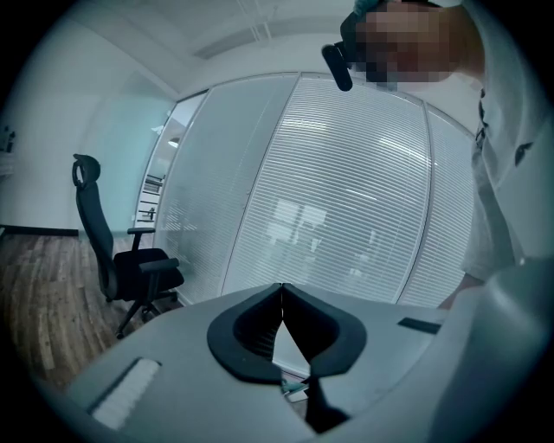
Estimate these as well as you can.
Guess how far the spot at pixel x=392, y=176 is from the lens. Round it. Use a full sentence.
The depth of the spot at pixel x=392, y=176 is 60 centimeters.
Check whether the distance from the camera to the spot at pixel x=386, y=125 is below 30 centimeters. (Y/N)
N.
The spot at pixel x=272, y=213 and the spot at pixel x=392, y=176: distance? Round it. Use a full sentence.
The spot at pixel x=272, y=213 and the spot at pixel x=392, y=176 are 75 centimeters apart.
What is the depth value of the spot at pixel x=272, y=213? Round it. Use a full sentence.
Measured from the camera, the spot at pixel x=272, y=213 is 79 centimeters away.
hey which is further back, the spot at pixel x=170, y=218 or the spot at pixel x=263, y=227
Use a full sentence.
Of the spot at pixel x=170, y=218 and the spot at pixel x=263, y=227, the more remote from the camera is the spot at pixel x=170, y=218.
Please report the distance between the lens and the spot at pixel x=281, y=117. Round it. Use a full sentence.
The distance between the lens and the spot at pixel x=281, y=117 is 83 centimeters.
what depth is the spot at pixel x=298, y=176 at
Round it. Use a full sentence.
The estimated depth of the spot at pixel x=298, y=176 from the camera is 76 centimeters.
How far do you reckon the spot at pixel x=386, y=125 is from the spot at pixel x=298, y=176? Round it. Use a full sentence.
The actual distance between the spot at pixel x=386, y=125 and the spot at pixel x=298, y=176 is close to 72 centimeters.
